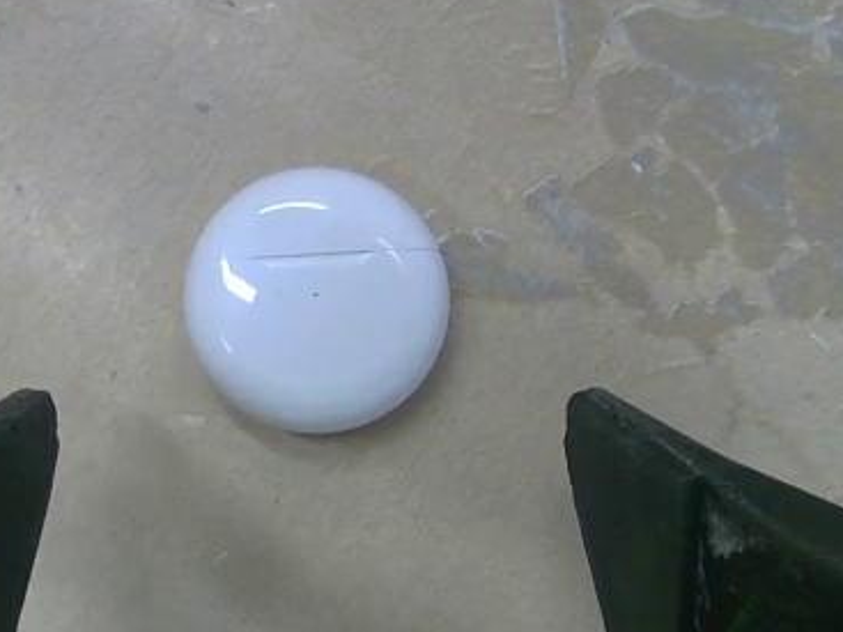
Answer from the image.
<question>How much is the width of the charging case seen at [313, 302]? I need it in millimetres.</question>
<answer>Around 48 millimeters.</answer>
